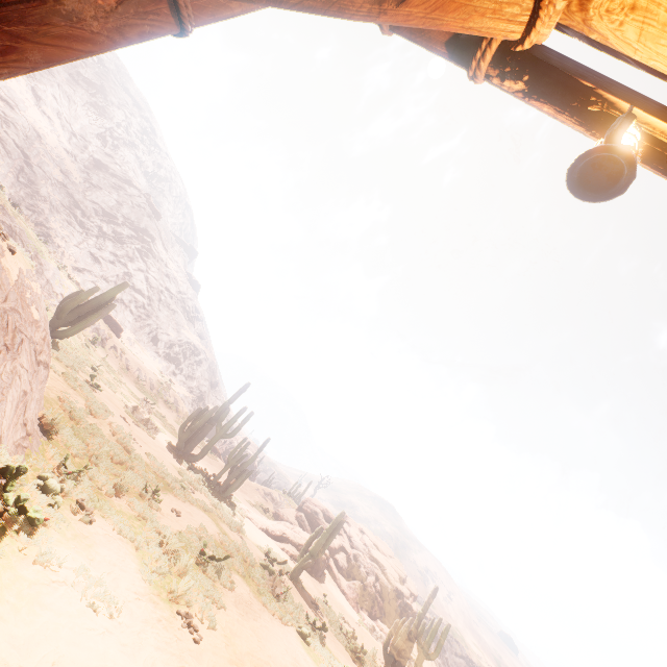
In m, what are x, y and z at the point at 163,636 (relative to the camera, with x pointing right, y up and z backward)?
(-2.38, -4.22, -4.65)

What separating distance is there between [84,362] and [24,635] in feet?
63.8

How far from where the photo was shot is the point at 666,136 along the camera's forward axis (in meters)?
1.55

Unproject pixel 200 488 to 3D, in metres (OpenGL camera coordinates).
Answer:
(-5.85, -6.82, -14.69)

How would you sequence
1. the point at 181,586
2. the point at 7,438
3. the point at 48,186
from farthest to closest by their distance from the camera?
the point at 48,186 → the point at 181,586 → the point at 7,438

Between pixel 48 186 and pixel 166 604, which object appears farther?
pixel 48 186

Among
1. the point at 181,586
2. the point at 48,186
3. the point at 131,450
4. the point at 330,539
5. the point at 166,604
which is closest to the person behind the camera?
the point at 166,604

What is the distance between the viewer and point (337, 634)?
1287 cm

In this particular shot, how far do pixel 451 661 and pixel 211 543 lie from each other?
65.5m

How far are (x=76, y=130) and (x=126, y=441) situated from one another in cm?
6702

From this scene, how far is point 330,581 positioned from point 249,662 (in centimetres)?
1963

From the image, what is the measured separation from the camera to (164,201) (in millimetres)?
72312

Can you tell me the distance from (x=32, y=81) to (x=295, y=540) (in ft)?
218

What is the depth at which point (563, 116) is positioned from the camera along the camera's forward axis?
5.70 ft

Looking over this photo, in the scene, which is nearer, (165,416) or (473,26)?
(473,26)

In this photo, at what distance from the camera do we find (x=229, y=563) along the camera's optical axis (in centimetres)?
952

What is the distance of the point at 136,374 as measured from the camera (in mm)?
28891

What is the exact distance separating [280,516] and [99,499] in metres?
22.5

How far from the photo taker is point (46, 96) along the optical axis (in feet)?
156

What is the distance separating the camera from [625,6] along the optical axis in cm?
158

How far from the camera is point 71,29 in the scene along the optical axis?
142cm

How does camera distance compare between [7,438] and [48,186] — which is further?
[48,186]

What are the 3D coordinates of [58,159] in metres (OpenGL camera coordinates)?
(-35.67, 22.54, -43.31)
